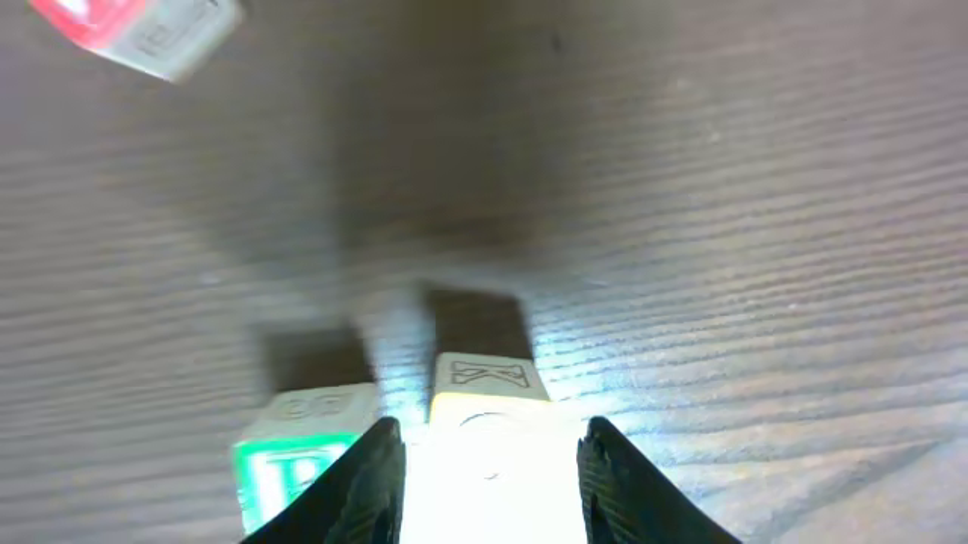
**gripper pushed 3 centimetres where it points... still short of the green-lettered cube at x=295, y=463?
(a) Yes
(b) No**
(b)

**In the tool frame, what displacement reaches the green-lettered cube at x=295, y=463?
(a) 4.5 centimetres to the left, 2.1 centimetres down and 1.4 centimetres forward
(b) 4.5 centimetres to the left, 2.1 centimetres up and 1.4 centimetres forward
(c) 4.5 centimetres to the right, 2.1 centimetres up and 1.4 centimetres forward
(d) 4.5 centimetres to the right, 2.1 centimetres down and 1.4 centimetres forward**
(a)

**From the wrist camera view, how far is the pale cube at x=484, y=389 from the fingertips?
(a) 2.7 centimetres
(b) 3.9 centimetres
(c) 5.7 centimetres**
(a)

